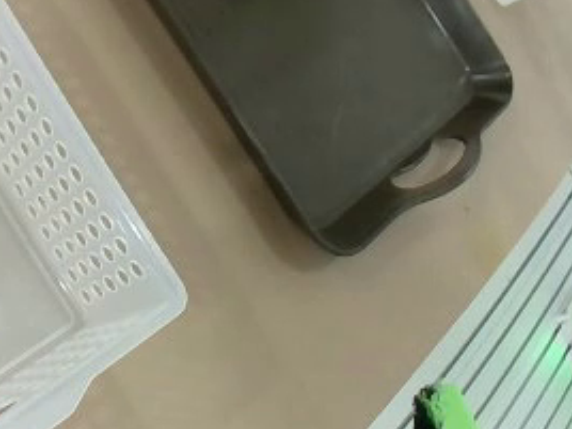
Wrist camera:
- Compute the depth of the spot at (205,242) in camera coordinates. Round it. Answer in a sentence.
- Measured from the camera, the spot at (205,242) is 42 cm away.
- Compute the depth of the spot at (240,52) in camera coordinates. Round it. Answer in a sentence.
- Measured from the camera, the spot at (240,52) is 47 cm away.
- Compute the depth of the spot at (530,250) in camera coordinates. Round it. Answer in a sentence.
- Measured from the camera, the spot at (530,250) is 84 cm away.
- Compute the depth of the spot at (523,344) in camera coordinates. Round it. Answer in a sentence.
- Measured from the camera, the spot at (523,344) is 80 cm away.
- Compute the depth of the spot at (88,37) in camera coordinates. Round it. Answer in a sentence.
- Measured from the camera, the spot at (88,37) is 41 cm away.
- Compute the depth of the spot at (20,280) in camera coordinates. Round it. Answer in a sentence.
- Measured from the camera, the spot at (20,280) is 35 cm away.
